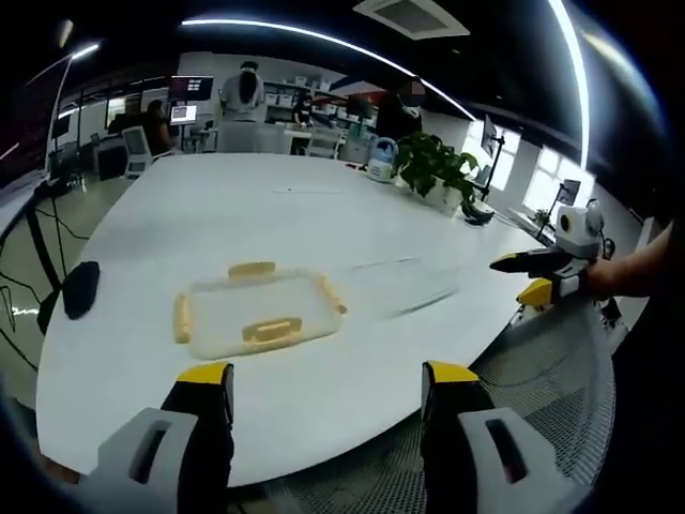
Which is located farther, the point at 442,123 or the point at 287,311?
the point at 442,123

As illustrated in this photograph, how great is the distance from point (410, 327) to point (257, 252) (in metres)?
0.252

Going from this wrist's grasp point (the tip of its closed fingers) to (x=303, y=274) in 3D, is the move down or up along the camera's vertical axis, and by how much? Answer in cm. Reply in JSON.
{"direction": "up", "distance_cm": 2.8}

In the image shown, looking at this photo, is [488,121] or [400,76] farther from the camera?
[400,76]

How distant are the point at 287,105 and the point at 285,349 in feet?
20.670

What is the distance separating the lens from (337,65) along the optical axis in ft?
14.042

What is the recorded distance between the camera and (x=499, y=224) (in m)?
1.060

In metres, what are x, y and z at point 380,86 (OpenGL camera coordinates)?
(1.158, 4.660, -4.734)

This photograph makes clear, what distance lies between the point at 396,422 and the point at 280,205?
48.8 cm

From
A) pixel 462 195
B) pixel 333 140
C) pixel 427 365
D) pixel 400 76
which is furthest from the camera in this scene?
pixel 400 76

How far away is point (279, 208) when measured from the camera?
498 mm

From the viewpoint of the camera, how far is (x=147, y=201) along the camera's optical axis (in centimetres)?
40.1

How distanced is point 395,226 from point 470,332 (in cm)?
33.9

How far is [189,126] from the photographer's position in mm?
2565

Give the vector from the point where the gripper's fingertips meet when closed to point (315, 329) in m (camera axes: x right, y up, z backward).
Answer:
(-0.023, -0.028, -0.122)

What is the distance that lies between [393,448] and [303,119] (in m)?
6.071

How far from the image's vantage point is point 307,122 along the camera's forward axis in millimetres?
4938

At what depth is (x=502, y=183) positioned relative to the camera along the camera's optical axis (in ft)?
14.013

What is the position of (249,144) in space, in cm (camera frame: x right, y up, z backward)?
(-57.1, 75.0, -126.5)

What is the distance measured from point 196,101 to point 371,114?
3.618 metres

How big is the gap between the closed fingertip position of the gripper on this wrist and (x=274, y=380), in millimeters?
102

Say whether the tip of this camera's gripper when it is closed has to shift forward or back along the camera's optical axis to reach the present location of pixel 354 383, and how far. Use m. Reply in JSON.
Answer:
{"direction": "forward", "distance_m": 0.075}

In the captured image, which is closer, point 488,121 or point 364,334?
point 364,334

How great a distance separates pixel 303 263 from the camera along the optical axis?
346mm

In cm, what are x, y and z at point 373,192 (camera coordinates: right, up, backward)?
(12.9, 24.5, -80.0)

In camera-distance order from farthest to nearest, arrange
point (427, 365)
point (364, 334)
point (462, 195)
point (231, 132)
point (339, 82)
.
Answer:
point (339, 82), point (231, 132), point (462, 195), point (364, 334), point (427, 365)

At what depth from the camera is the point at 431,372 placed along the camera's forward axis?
0.096 metres
